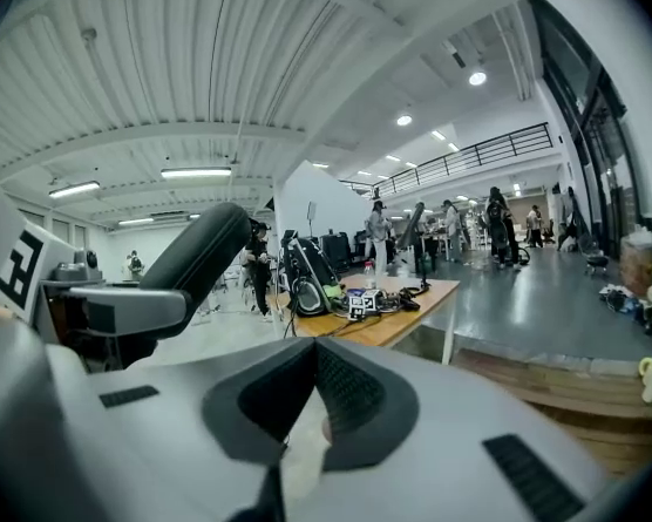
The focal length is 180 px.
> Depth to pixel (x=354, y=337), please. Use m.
0.638
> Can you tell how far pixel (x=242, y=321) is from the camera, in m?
2.796
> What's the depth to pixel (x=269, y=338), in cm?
224.0
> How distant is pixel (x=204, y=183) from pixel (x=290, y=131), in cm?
234.4
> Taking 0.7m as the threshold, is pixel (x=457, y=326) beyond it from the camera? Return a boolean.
true
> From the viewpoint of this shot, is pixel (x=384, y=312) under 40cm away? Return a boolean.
false
